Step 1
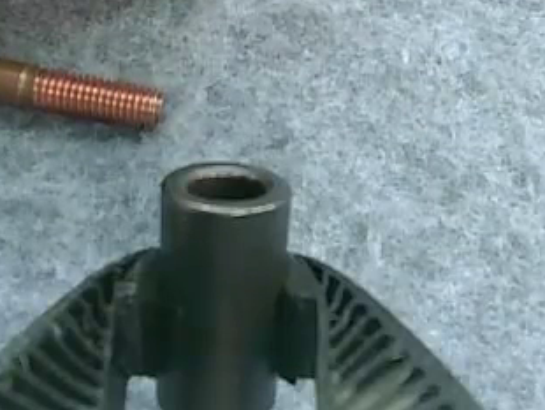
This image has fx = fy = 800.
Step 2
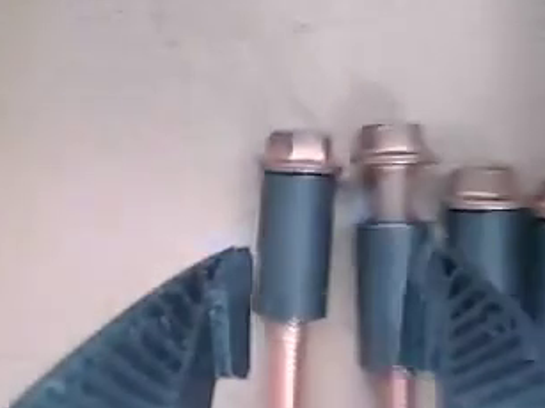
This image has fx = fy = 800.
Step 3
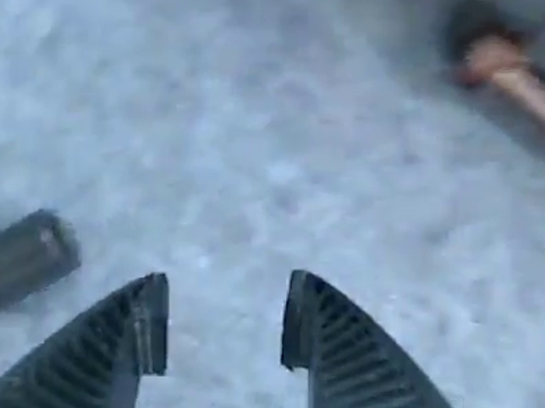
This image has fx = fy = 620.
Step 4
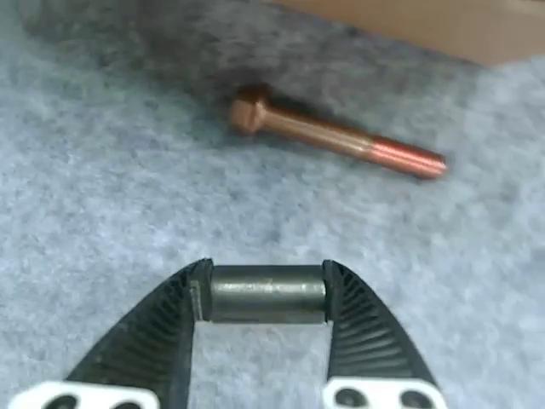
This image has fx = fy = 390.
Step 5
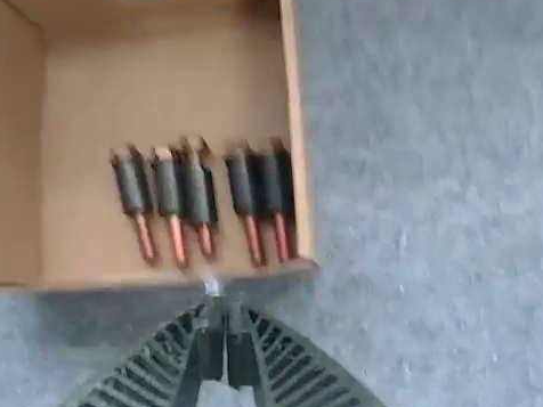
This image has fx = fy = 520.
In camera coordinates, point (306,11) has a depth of 34 centimeters.
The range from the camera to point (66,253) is 33 centimeters.
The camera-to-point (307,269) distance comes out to 30 centimeters.
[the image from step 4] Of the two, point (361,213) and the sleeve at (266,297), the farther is point (361,213).
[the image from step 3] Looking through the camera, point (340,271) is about 16 centimeters away.
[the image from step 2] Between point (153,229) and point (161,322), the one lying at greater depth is point (153,229).
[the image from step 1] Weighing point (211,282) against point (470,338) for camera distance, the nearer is point (211,282).
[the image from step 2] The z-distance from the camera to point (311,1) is 20 centimeters.
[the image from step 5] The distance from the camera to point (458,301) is 28 centimeters.
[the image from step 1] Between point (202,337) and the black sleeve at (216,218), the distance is 2 centimeters.
